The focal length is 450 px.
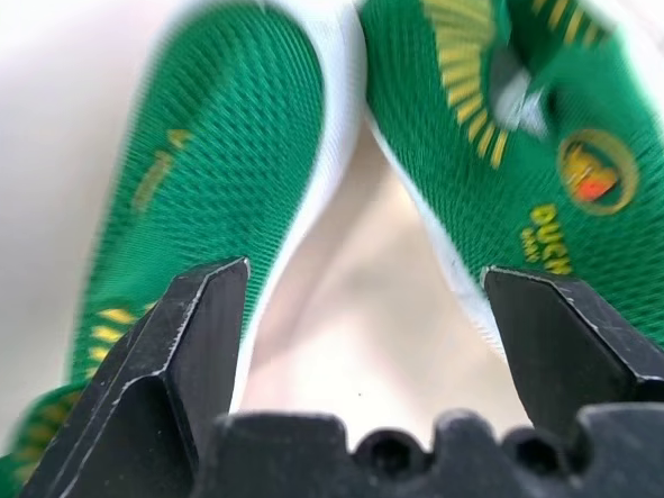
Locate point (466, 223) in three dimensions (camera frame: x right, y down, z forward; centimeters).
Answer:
(3.8, -0.7, 12.6)

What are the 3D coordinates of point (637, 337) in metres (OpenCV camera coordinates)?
(0.045, 0.013, 0.065)

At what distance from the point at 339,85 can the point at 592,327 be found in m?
0.086

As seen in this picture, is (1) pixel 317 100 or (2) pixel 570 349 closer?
(2) pixel 570 349

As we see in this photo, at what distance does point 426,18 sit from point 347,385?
114mm

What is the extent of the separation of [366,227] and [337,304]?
0.028 metres

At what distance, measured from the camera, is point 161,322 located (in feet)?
0.219

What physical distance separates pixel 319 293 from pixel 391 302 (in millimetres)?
25

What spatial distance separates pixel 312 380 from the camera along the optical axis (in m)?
0.151

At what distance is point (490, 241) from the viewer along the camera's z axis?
121 mm

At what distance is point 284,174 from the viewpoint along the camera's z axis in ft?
0.401

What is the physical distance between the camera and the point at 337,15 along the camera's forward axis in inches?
4.51

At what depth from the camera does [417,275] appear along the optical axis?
15.1 centimetres

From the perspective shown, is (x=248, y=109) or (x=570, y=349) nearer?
(x=570, y=349)

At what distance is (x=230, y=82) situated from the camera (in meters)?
0.114

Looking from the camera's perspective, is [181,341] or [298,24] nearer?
[181,341]

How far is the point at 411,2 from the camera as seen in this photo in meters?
0.119

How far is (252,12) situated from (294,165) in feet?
0.131

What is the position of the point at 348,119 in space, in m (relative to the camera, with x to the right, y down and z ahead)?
(0.005, -0.036, 0.124)

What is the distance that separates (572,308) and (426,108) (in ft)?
0.243

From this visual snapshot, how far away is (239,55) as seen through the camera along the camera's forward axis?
114 millimetres
